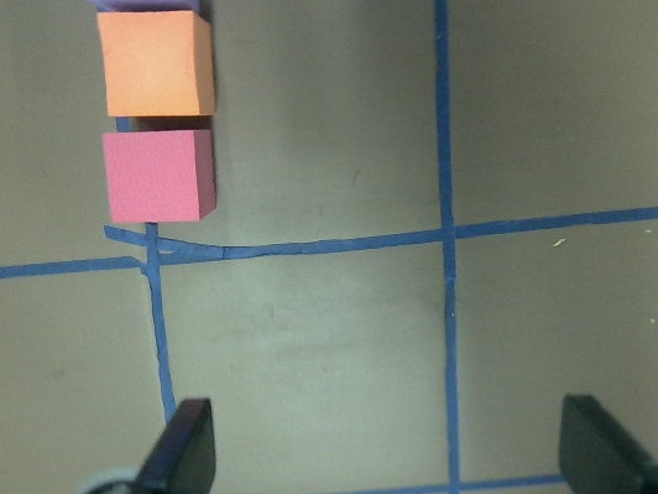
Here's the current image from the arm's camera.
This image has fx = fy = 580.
The estimated depth of pixel (291, 359) from the camera is 47.6 cm.
The estimated depth of pixel (152, 294) from the camera is 46.3 cm.
The estimated depth of pixel (605, 310) from the camera is 46.7 cm.
The estimated depth of pixel (235, 295) from the camera is 46.3 cm.
The estimated depth of pixel (1, 441) from the camera is 49.4 cm.
